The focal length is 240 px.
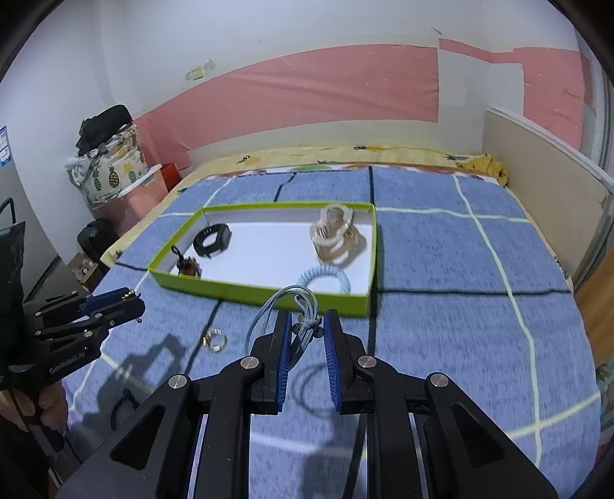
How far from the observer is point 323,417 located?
0.490 ft

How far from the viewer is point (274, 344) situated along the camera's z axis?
0.284ft

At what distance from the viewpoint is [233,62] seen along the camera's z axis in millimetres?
1027

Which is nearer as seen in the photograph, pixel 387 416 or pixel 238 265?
pixel 387 416

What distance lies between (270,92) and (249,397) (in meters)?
1.51

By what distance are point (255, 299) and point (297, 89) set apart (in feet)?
4.40

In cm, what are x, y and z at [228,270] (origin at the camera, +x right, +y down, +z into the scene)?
(-9.8, 1.5, 28.7)

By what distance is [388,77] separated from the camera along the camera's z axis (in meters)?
0.94

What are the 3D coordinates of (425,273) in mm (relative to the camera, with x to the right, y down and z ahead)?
(131, 17, 237)

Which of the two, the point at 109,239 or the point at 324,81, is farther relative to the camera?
the point at 109,239

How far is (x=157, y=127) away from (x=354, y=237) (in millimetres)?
1990

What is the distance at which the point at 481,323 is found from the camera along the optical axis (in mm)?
177

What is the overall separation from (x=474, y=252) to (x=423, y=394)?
0.26 metres

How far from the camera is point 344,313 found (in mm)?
212

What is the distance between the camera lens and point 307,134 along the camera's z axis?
4.276ft

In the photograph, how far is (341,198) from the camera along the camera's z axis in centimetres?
36.9

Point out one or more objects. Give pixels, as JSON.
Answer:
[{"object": "thin blue-grey cord necklace", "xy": [309, 324]}]

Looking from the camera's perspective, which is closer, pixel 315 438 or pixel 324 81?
pixel 315 438
